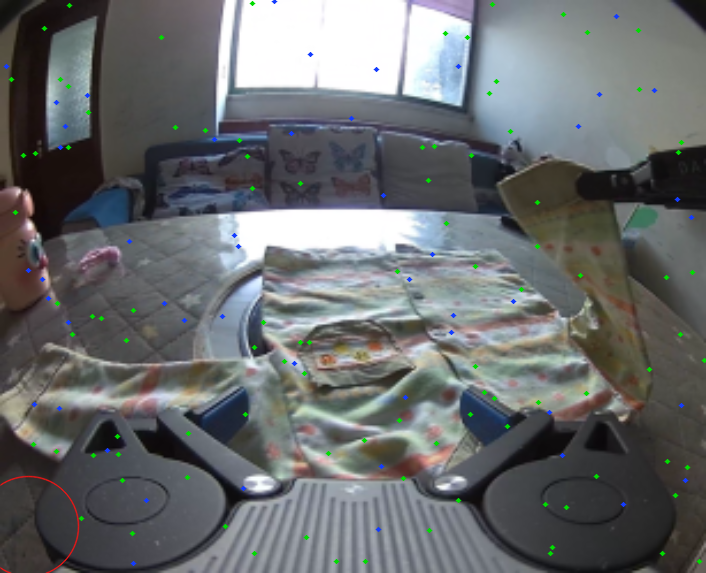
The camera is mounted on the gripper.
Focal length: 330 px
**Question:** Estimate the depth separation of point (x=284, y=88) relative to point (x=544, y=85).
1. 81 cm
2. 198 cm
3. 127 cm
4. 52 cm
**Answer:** 4.

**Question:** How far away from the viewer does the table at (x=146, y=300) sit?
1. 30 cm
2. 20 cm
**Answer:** 1.

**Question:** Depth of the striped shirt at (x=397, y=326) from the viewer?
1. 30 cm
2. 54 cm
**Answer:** 1.

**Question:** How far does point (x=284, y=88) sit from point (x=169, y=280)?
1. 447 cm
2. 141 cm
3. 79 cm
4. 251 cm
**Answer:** 4.

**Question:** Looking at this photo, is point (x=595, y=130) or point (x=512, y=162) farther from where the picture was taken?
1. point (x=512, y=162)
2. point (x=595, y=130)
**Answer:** 1.

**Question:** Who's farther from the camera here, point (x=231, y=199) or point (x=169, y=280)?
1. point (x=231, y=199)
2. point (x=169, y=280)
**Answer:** 1.

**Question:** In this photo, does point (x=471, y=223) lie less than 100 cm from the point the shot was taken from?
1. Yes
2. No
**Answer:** 1.

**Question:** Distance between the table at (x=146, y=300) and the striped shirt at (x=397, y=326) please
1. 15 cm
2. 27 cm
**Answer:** 2.

